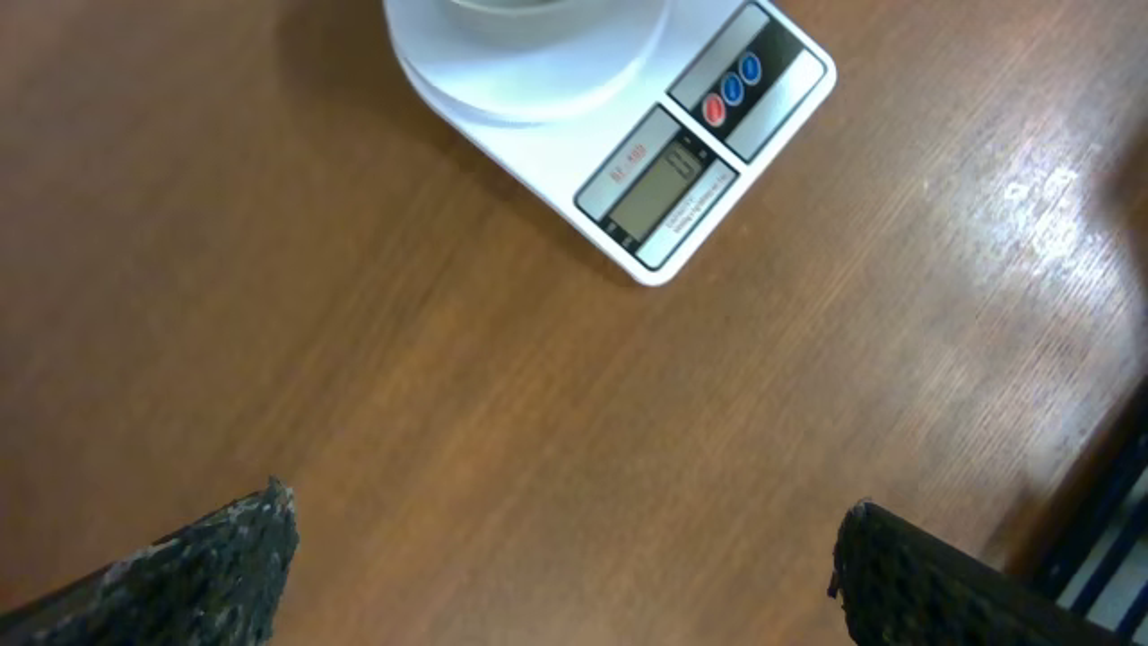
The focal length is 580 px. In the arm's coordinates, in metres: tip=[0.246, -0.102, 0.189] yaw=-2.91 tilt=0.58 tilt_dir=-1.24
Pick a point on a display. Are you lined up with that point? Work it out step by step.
Display: pixel (668, 180)
Spot straight below the gripper: (599, 439)
Offset right in the image ≈ 0.035 m
Offset up in the image ≈ 0.130 m
Image right, in the arm's axes = (cos(yaw), sin(yaw)) = (cos(-2.91), sin(-2.91)) = (-0.973, -0.230)
Image up, in the arm's axes = (-sin(yaw), cos(yaw)) = (0.230, -0.973)
Move = offset right × image right + offset up × image up = 0.035 × (-0.973, -0.230) + 0.130 × (0.230, -0.973) = (-0.004, -0.135) m
Goal = tip + move = (0.246, -0.102) + (-0.004, -0.135) = (0.242, -0.237) m
Distance to move = √((-0.004)² + (-0.135)²) = 0.135 m
Lined up (within 0.02 m)? 0.135 ≥ 0.02, so no
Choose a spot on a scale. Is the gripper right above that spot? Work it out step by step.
Scale: pixel (639, 113)
Spot straight below the gripper: (599, 439)
Offset right in the image ≈ 0.020 m
Offset up in the image ≈ 0.163 m
Image right, in the arm's axes = (cos(yaw), sin(yaw)) = (cos(-2.91), sin(-2.91)) = (-0.973, -0.230)
Image up, in the arm's axes = (-sin(yaw), cos(yaw)) = (0.230, -0.973)
Move = offset right × image right + offset up × image up = 0.020 × (-0.973, -0.230) + 0.163 × (0.230, -0.973) = (0.018, -0.163) m
Goal = tip + move = (0.246, -0.102) + (0.018, -0.163) = (0.264, -0.265) m
Distance to move = √(0.018² + (-0.163)²) = 0.164 m
Lined up (within 0.02 m)? 0.164 ≥ 0.02, so no
